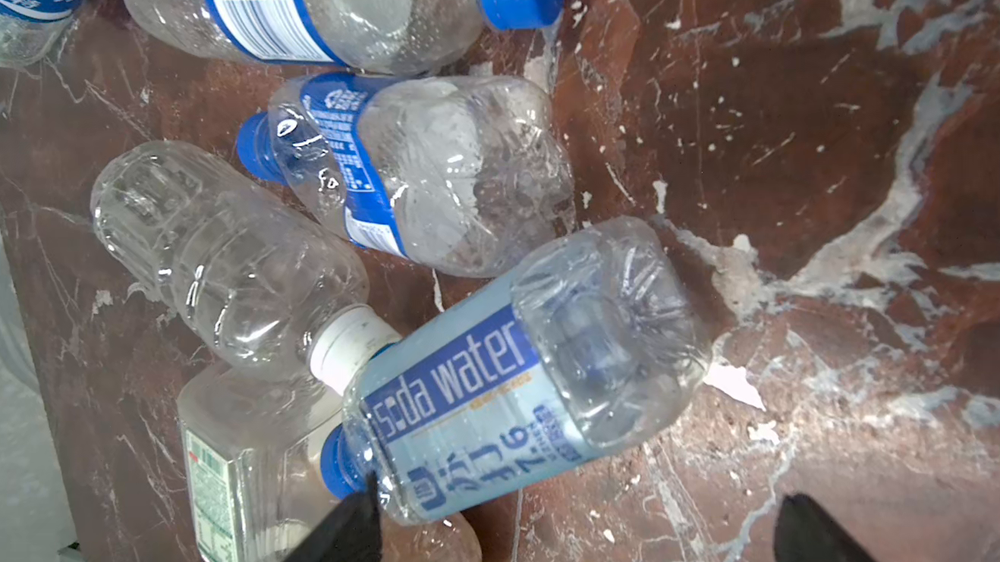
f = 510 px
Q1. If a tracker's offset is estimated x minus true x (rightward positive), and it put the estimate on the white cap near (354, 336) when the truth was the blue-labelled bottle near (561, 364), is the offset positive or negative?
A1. Negative.

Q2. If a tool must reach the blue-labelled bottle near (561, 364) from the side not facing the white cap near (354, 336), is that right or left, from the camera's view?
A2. Right.

